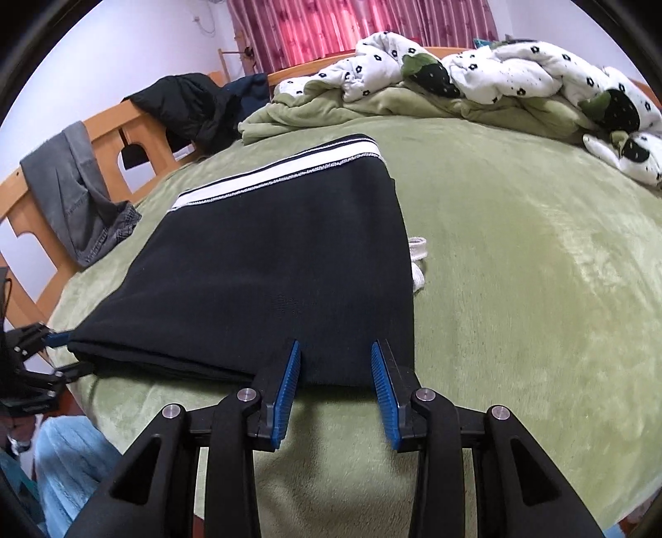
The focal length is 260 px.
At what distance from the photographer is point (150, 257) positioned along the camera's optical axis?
235 millimetres

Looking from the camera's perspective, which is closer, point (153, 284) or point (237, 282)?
point (237, 282)

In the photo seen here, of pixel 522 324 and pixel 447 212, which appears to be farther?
pixel 447 212

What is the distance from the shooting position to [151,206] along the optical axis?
0.585 m

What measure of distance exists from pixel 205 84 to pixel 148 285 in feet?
3.234

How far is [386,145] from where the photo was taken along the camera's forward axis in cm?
42.8

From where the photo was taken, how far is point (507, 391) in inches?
4.25

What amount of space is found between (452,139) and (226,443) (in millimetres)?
547

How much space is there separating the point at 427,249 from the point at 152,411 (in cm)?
25.9

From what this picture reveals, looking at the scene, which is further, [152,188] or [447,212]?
[152,188]

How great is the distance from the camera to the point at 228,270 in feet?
0.575

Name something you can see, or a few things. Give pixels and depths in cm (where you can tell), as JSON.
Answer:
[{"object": "green blanket", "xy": [538, 290], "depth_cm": 14.5}, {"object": "white-striped waistband", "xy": [281, 174], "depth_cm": 24.8}, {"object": "pants", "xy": [265, 286], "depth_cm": 15.3}, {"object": "grey garment", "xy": [79, 195]}]

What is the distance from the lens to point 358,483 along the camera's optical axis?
0.097m

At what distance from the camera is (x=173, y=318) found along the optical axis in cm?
14.5

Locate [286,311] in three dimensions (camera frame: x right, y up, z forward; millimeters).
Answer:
(-27, -16, 139)

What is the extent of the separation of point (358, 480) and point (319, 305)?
3.78 inches

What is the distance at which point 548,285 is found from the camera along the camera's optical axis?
0.476ft

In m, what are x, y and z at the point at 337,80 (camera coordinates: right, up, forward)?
(0.006, 0.611, 0.597)
